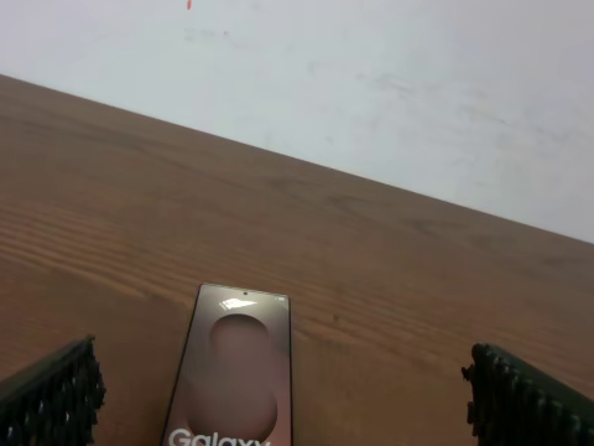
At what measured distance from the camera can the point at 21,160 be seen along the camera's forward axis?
41.9 centimetres

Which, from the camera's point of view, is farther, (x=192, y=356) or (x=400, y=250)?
(x=400, y=250)

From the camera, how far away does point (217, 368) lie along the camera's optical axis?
0.875ft

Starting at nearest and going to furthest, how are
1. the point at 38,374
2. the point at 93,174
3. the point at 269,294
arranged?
the point at 38,374 → the point at 269,294 → the point at 93,174

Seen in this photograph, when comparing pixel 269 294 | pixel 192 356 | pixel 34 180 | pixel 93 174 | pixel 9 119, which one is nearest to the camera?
pixel 192 356

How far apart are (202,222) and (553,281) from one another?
0.442 m

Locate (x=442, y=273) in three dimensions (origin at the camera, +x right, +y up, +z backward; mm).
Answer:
(164, -57, -454)

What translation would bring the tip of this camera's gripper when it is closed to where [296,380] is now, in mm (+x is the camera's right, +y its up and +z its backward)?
(0, -78, -191)

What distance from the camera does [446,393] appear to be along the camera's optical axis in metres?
0.312

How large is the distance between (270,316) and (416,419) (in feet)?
0.424

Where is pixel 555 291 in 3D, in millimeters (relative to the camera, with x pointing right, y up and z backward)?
(316, -84, -489)

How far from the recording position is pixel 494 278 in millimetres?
477

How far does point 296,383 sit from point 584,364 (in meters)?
0.298

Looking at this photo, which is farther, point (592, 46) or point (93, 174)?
point (592, 46)

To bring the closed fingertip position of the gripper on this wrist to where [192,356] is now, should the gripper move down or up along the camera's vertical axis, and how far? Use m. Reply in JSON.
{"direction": "down", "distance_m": 0.055}

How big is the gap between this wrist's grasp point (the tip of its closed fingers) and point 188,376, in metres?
0.187

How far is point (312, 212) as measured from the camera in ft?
1.613

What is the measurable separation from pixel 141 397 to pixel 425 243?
0.370m

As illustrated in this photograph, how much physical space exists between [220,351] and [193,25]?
1.437ft

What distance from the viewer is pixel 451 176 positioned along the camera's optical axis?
1.999ft

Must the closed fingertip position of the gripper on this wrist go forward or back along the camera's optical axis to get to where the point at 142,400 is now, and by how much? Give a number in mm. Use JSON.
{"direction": "forward", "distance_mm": 149}

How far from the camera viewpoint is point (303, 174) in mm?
572

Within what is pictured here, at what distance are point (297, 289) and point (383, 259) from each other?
0.124 meters

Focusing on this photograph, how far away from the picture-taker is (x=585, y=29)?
0.499 m

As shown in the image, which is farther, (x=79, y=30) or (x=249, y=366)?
(x=79, y=30)

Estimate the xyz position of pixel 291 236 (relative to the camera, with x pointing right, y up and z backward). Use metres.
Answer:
(-0.006, -0.014, -0.436)

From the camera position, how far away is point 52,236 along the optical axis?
340mm
